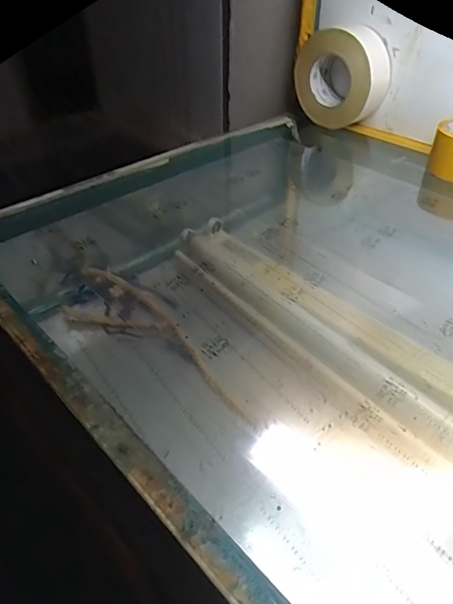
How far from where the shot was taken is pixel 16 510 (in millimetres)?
522

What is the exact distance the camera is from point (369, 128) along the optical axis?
75.8 cm

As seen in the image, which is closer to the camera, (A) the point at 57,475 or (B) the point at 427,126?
(A) the point at 57,475

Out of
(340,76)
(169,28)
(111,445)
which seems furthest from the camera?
(169,28)

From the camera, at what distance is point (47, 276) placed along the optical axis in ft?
2.255

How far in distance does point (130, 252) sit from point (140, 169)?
178mm

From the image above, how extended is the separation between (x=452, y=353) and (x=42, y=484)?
463 millimetres

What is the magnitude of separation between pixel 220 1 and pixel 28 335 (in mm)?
873

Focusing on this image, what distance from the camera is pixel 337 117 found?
74.4cm

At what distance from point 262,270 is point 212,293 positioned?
58mm

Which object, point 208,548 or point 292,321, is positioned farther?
point 292,321

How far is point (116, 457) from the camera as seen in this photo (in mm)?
302

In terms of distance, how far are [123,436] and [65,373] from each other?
81mm

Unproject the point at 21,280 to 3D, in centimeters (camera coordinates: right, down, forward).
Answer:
(-29.8, -3.1, 65.7)

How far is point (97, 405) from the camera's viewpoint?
334 mm

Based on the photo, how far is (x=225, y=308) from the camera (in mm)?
409

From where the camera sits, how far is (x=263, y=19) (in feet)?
3.084

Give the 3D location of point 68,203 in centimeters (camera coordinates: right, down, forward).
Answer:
(-21.0, -13.1, 60.1)

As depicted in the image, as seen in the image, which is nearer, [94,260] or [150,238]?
[94,260]

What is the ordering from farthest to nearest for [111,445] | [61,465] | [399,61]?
[399,61] > [61,465] > [111,445]

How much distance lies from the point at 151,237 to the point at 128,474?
1.858 feet

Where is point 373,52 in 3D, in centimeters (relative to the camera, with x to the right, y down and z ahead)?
(21.6, -36.6, 66.4)

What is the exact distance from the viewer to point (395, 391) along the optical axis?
334 mm
